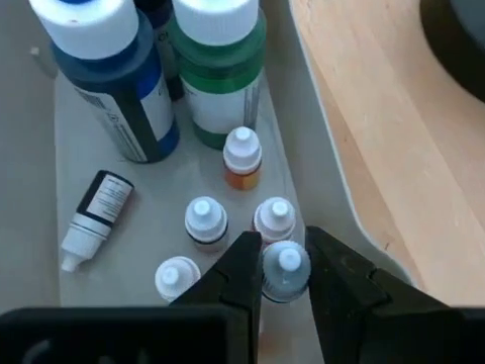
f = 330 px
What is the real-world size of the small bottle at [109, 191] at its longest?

About 1.9 in

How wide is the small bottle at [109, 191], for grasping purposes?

About 0.7 in

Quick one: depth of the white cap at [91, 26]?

About 3.6 in

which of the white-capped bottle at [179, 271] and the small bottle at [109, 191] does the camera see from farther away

The small bottle

